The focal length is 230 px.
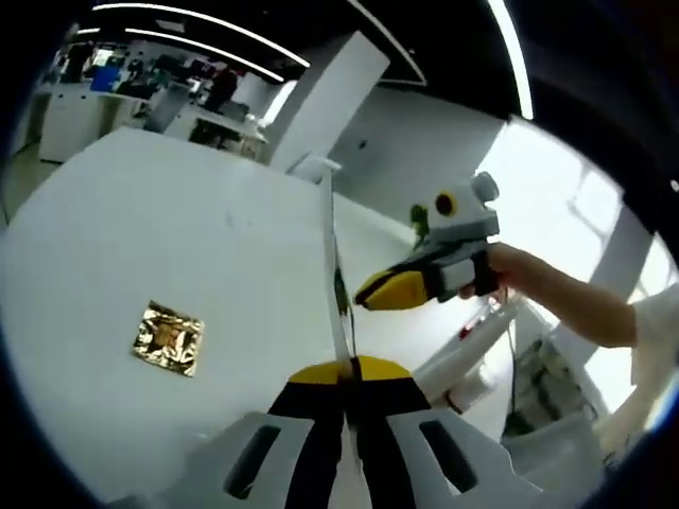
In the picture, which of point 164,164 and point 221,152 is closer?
point 164,164

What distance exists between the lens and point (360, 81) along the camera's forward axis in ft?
7.647

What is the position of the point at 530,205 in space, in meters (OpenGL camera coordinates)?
(1.971, 0.513, -1.730)

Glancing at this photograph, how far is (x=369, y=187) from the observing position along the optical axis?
10.093ft

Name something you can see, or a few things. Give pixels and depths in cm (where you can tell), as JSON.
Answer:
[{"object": "sachet", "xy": [337, 286]}, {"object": "table", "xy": [138, 233]}, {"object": "small gold foil packet", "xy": [168, 338], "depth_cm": 14.8}]

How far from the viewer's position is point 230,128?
5.811 feet

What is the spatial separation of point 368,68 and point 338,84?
529 millimetres

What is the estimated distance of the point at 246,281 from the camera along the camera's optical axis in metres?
0.282

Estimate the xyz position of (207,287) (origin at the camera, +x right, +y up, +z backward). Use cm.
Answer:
(-16.3, -4.1, -23.0)

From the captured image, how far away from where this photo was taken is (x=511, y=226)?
6.147ft

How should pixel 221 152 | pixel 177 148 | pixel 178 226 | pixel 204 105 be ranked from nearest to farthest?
pixel 178 226, pixel 177 148, pixel 221 152, pixel 204 105

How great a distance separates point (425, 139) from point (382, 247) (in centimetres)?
250.4

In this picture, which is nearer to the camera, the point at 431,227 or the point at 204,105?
the point at 431,227

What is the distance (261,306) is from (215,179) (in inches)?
16.69

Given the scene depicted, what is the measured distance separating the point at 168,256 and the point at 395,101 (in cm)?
374.2

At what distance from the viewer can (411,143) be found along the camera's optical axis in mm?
2708

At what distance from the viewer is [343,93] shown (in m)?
2.364

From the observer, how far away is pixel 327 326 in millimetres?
300
